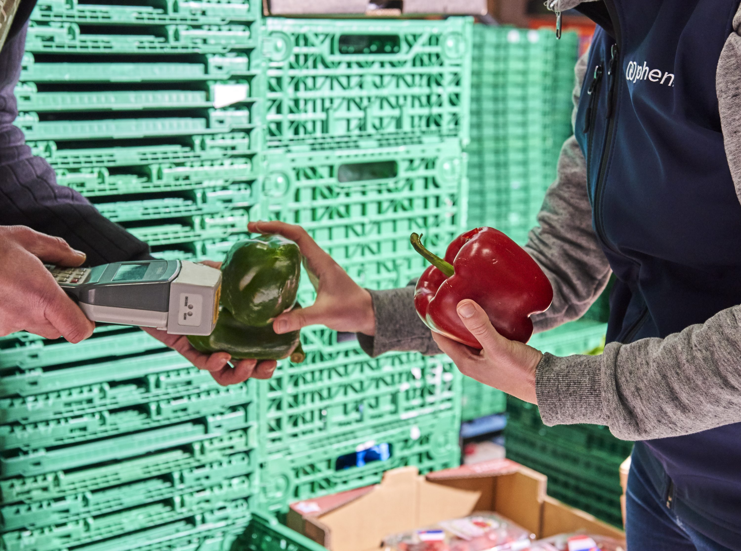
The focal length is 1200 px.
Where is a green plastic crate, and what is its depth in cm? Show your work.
Position in the image: (132, 98)
Edge pixels: (18, 101), (258, 98)
Span in pixels = sqrt((258 - 18)^2 + (101 - 98)^2) = 240 px
Physical span: about 44.0 cm
Distance = focal length * physical span / span in pixels = 1200 * 44.0 / 240 = 220.0 cm
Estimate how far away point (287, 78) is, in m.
2.406
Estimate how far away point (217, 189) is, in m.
2.339
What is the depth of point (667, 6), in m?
1.631
